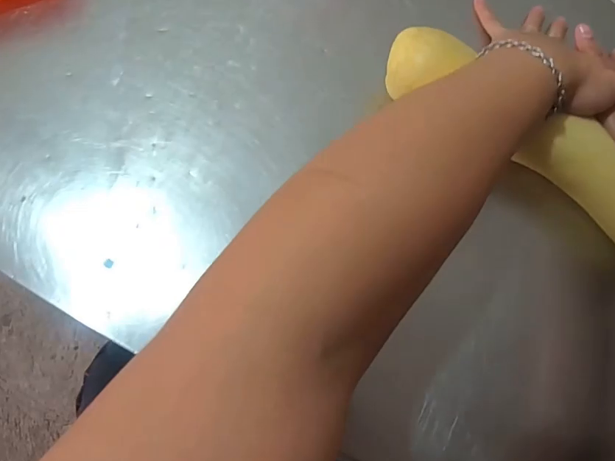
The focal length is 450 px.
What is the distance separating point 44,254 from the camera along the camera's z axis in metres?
0.287

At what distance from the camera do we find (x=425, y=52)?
30.0 cm

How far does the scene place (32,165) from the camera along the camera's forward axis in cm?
30.1

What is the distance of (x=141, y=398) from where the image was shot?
5.29 inches

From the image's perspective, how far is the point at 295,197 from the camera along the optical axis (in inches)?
7.08

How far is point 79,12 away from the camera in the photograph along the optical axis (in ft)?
1.162

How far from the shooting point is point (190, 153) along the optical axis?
0.314m

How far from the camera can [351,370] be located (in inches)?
6.68

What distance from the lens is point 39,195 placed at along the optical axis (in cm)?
29.6
